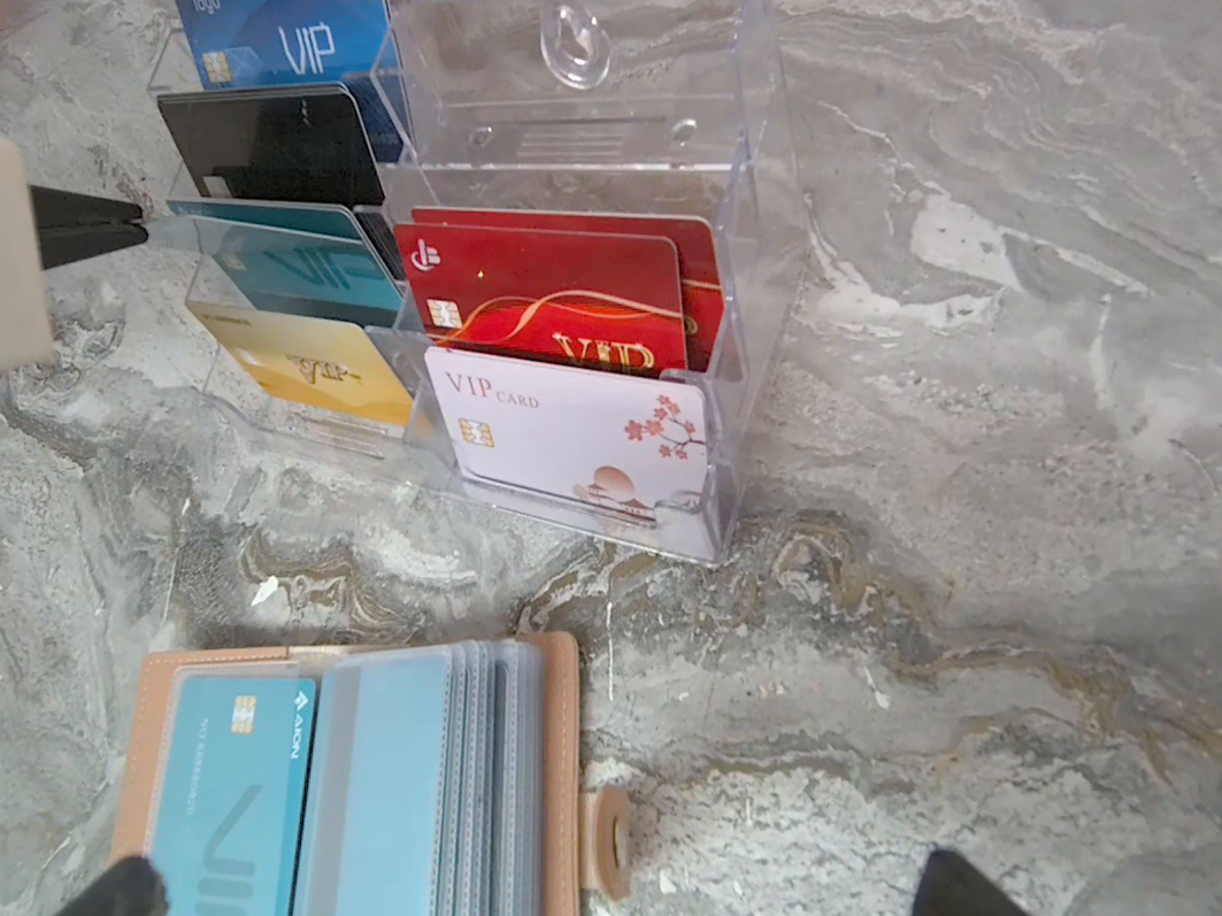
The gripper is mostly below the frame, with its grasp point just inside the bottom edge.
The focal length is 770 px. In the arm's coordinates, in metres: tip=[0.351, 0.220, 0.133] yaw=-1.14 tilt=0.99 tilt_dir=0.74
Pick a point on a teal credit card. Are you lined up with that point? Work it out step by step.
Teal credit card: at (238, 740)
Going straight down, the gripper lands at: (728, 874)
Offset right in the picture ≈ -0.149 m
Offset up in the picture ≈ 0.037 m
Picture right, in the arm's axes = (cos(yaw), sin(yaw)) = (cos(-1.14), sin(-1.14)) = (0.418, -0.909)
Picture up, in the arm's axes = (-sin(yaw), cos(yaw)) = (0.909, 0.418)
Move = offset right * picture right + offset up * picture up = -0.149 * (0.418, -0.909) + 0.037 * (0.909, 0.418) = (-0.029, 0.151) m
New position = tip + move = (0.351, 0.220) + (-0.029, 0.151) = (0.322, 0.371) m
Length of the move = sqrt((-0.029)^2 + 0.151^2) = 0.154 m
Lined up (within 0.02 m)? 0.154 >= 0.02, so no
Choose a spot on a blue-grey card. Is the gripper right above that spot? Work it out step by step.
Blue-grey card: at (284, 13)
Going straight down, the gripper lands at: (728, 874)
Offset right in the picture ≈ -0.085 m
Offset up in the picture ≈ 0.216 m
Picture right, in the arm's axes = (cos(yaw), sin(yaw)) = (cos(-1.14), sin(-1.14)) = (0.418, -0.909)
Picture up, in the arm's axes = (-sin(yaw), cos(yaw)) = (0.909, 0.418)
Move = offset right * picture right + offset up * picture up = -0.085 * (0.418, -0.909) + 0.216 * (0.909, 0.418) = (0.161, 0.168) m
New position = tip + move = (0.351, 0.220) + (0.161, 0.168) = (0.512, 0.388) m
Length of the move = sqrt(0.161^2 + 0.168^2) = 0.233 m
Lined up (within 0.02 m)? 0.233 >= 0.02, so no
